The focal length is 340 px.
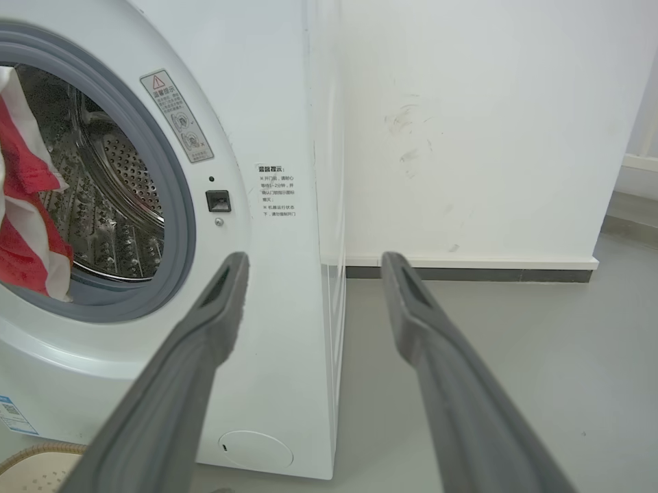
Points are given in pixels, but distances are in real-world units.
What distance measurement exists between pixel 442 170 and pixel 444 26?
1.047 ft

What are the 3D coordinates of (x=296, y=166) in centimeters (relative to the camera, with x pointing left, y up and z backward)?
(2.8, 6.8, -28.3)

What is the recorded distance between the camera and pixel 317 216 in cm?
30.6

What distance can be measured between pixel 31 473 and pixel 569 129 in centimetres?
119.5

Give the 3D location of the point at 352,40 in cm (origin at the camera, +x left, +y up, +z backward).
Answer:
(-5.2, 46.3, -74.9)

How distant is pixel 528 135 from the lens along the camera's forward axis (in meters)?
0.807

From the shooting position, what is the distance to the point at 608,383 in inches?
27.14

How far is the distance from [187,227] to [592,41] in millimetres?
888

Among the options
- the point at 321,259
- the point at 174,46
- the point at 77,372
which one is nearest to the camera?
the point at 174,46

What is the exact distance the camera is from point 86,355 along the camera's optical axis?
46.1 cm

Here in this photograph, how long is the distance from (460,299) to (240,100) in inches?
33.33

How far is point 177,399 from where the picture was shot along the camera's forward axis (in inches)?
2.46

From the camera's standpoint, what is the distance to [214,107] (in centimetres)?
26.5

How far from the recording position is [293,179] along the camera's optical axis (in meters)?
0.288

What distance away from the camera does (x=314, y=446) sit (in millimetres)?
481

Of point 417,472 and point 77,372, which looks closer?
point 77,372

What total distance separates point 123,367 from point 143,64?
39.4 cm

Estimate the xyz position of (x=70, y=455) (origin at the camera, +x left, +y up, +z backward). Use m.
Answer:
(0.354, -0.288, -0.430)

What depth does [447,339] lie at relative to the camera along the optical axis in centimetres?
8.0

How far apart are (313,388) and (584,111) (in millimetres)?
842

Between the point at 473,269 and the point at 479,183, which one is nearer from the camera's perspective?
the point at 479,183

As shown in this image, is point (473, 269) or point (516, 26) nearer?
point (516, 26)

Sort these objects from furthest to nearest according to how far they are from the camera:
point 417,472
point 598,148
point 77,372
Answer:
point 598,148 → point 417,472 → point 77,372
